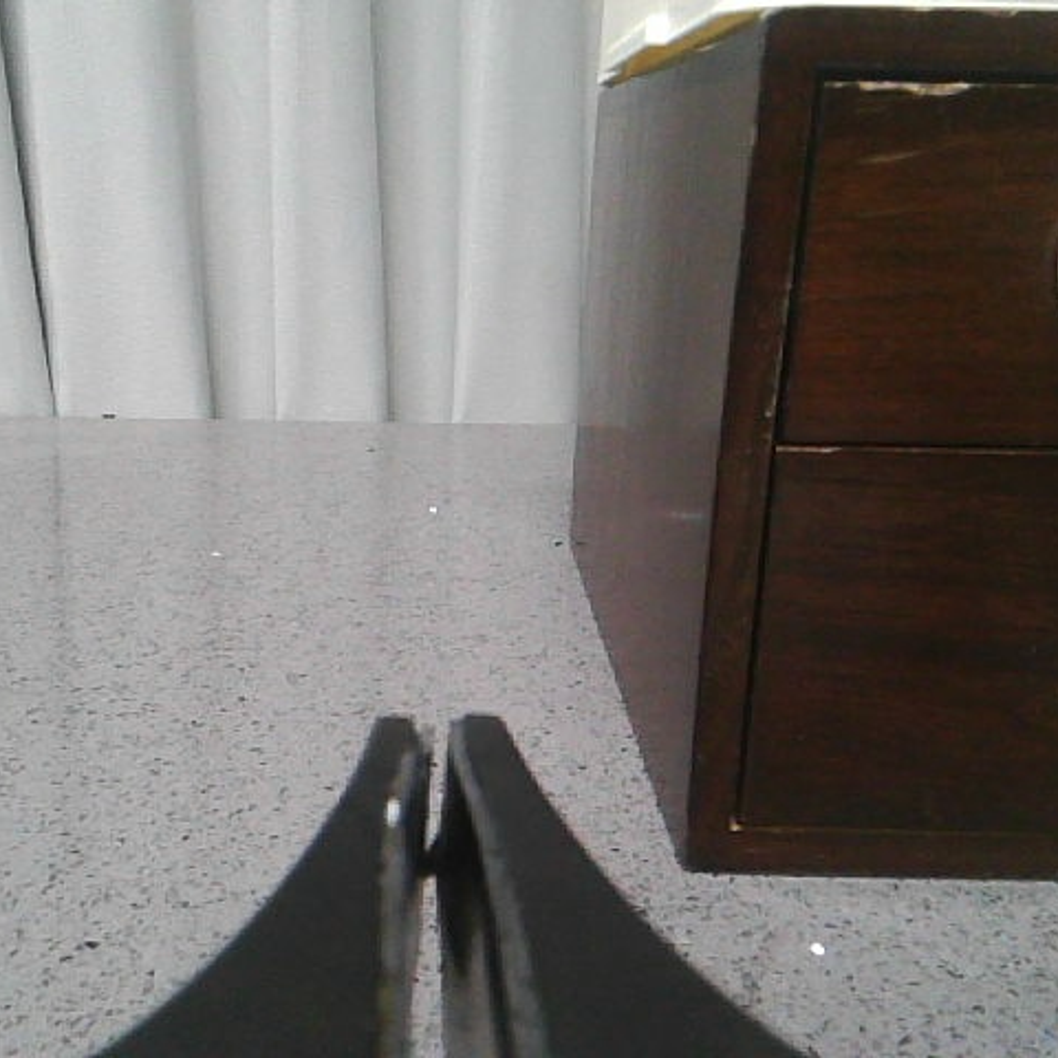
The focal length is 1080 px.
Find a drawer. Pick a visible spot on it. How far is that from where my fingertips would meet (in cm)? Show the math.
Where the fingertips would meet: at (433, 793), depth: about 11.6 cm
Drawer: at (933, 329), depth: about 24.5 cm
Ahead = object depth - fingertip depth = 24.5 - 11.6 = 12.9 cm
Right of the fingertips: about 11.1 cm
Down from the fingertips: about -6.8 cm
Total distance = sqrt(ahead^2 + right^2 + down^2) = sqrt(12.9^2 + 11.1^2 + (-6.8)^2) = 18.3 cm
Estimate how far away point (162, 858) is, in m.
0.29
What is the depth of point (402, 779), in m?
0.10
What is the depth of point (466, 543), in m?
0.52
